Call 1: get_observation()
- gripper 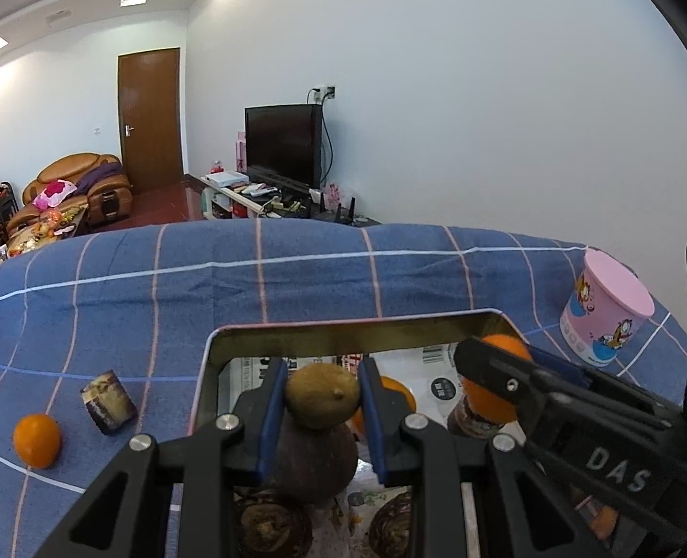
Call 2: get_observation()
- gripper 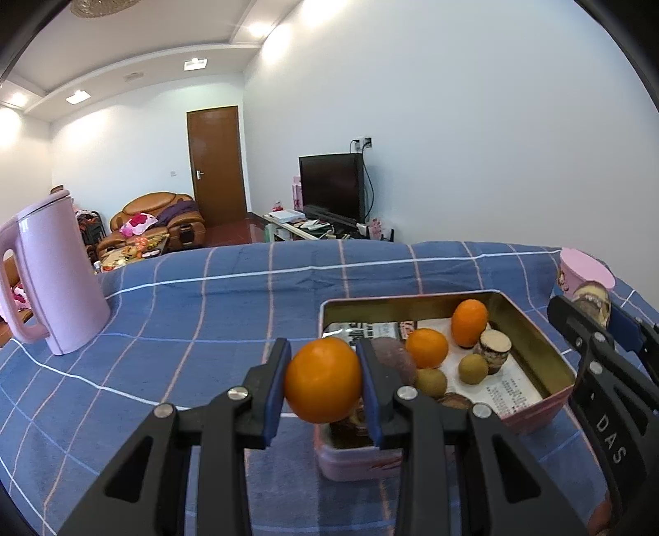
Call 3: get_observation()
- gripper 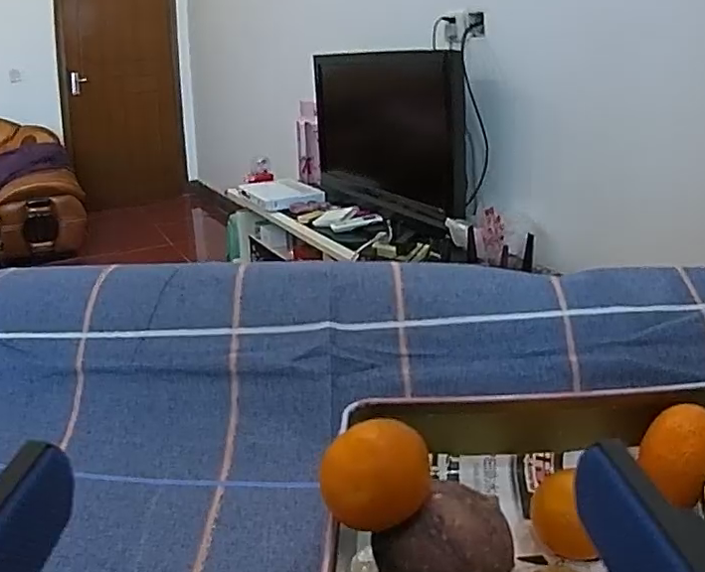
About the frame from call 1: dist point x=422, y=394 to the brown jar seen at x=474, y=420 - 5cm.
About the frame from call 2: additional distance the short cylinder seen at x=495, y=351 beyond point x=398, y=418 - 10cm.
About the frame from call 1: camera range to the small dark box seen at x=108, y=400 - 12cm.
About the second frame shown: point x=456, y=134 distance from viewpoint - 92cm.
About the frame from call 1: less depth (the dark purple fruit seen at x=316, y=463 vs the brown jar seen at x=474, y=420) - The dark purple fruit.
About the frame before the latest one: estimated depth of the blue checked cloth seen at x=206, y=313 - 29cm.
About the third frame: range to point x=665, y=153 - 113cm.
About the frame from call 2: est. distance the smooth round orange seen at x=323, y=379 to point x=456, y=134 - 128cm.
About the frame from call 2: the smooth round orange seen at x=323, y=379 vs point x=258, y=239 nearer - The smooth round orange seen at x=323, y=379.
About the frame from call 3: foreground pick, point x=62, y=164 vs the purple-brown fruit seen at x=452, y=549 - The purple-brown fruit seen at x=452, y=549.
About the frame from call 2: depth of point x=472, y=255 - 30cm.
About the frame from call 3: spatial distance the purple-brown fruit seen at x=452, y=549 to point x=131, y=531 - 14cm.
